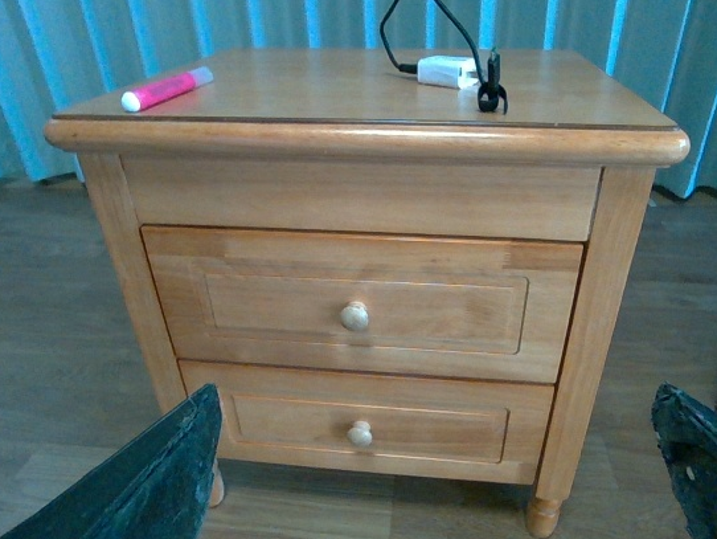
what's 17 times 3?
it's 51
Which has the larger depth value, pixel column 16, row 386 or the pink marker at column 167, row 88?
pixel column 16, row 386
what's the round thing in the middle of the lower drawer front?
a drawer knob
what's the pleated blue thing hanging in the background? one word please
curtain
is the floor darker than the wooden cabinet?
yes, it's darker
